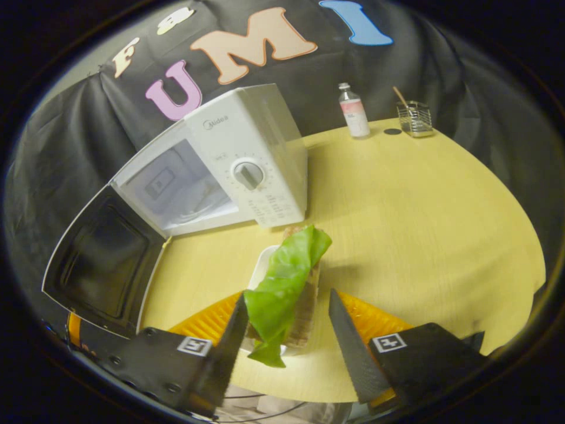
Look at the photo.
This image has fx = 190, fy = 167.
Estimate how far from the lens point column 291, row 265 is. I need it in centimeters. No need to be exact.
That's 14 cm.
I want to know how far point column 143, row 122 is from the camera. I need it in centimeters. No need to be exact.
It's about 64 cm away.
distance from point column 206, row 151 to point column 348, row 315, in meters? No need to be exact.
Around 0.25 m, point to point.
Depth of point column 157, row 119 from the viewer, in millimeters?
631 mm from the camera.
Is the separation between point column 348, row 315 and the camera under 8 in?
Yes
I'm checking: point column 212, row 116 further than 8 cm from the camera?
Yes
